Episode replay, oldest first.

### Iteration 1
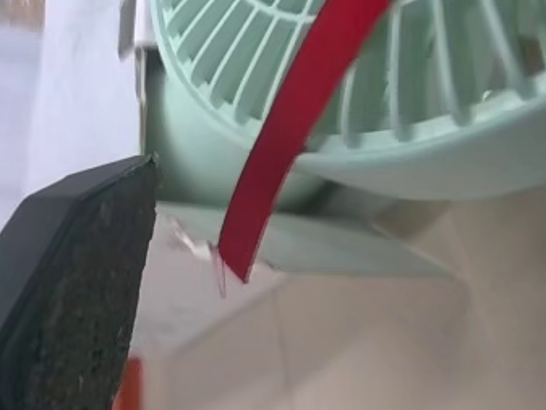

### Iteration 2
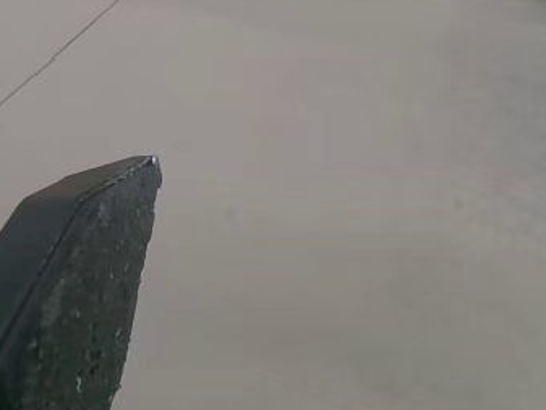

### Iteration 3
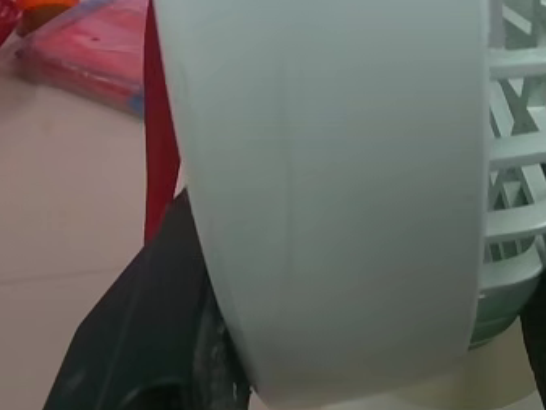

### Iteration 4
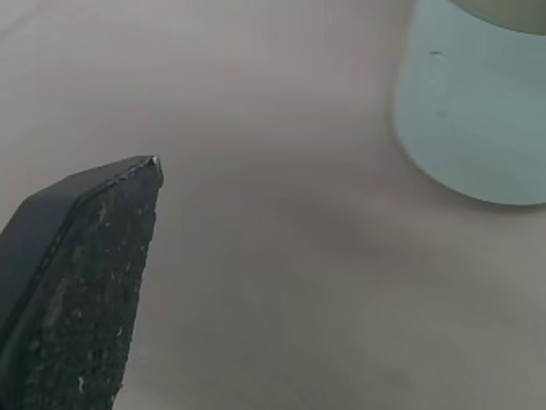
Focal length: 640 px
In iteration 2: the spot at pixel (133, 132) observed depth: 277 mm.
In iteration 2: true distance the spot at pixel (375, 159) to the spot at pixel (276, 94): 60 mm.
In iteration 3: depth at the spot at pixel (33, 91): 399 mm.
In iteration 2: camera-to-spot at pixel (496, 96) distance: 284 mm.
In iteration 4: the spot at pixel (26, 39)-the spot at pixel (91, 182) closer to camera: The spot at pixel (91, 182).
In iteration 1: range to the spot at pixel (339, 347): 233 mm.
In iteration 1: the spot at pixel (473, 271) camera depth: 171 mm.
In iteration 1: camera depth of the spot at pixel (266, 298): 298 mm.
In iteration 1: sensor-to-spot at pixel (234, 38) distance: 117 mm.
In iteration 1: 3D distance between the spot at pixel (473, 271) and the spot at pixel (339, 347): 77 mm.
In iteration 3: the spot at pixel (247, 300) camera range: 63 mm.
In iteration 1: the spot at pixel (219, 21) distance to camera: 120 mm.
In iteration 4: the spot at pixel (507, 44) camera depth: 172 mm.
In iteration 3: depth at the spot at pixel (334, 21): 53 mm.
